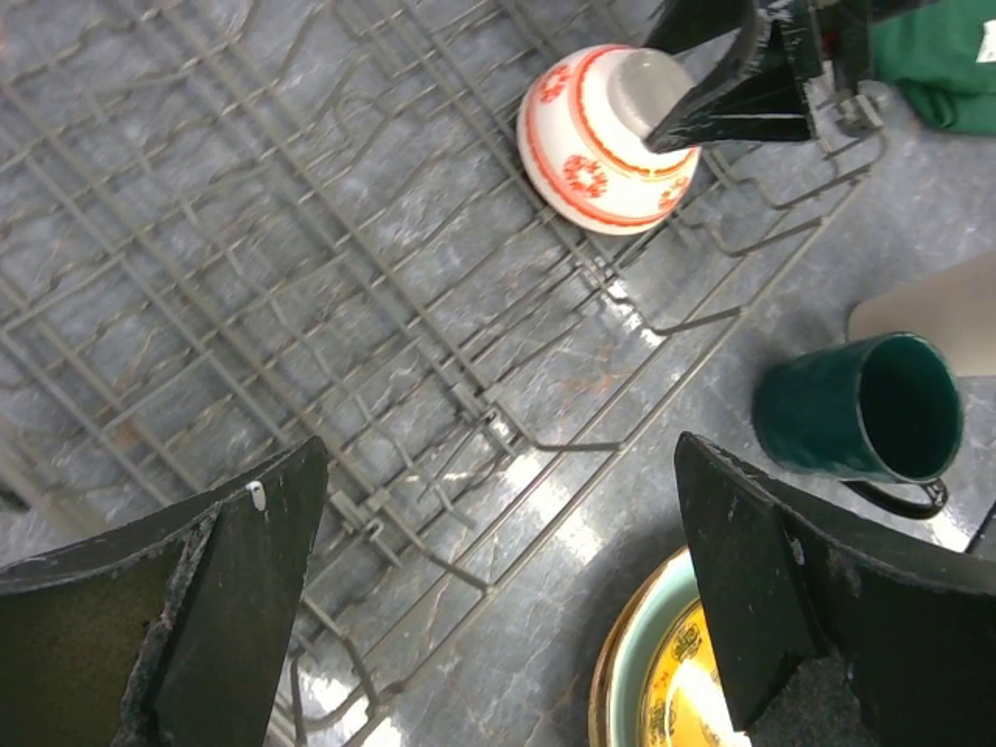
Q: The red-and-white patterned bowl at (589, 164) is the destination. Which way should the tall beige cup be pushed: left or right?
A: left
Q: quick one: does the dish rack at (277, 234) move right or left to get to the red-and-white patterned bowl at (589, 164)?
A: right
Q: To end up at the glossy dark green mug, should the red-and-white patterned bowl at (589, 164) be nudged left or right?
A: right
Q: can you tell me if the tall beige cup is down or up from the red-and-white patterned bowl at (589, 164) in the picture?
A: down
Q: In the image, is the tall beige cup down or up with respect to the glossy dark green mug?
A: up
Q: which way does the dish rack at (277, 234) move in the image to get to the glossy dark green mug, up or down?
A: down
